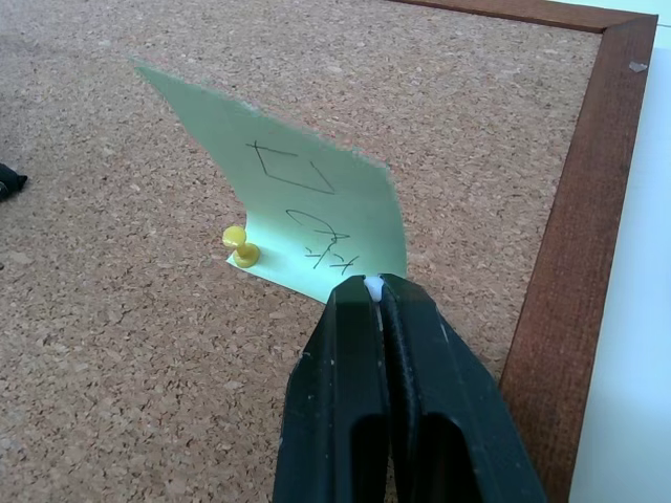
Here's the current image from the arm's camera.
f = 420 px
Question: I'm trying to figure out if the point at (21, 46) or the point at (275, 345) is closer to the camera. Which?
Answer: the point at (275, 345)

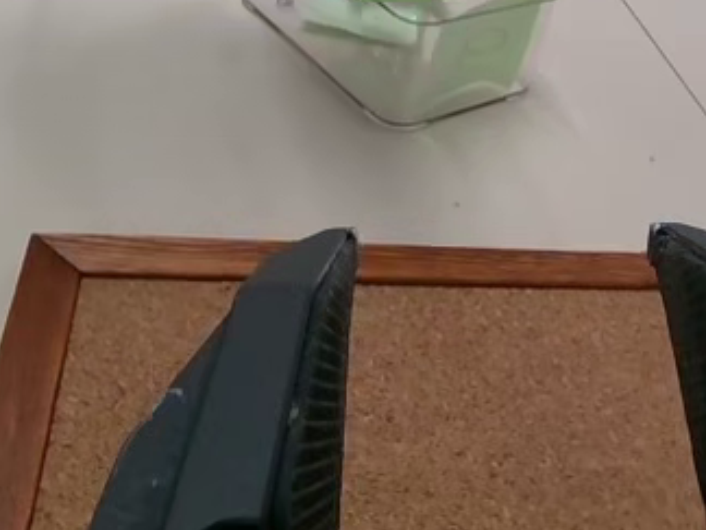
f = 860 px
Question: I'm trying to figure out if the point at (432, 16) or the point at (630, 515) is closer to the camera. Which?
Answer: the point at (630, 515)

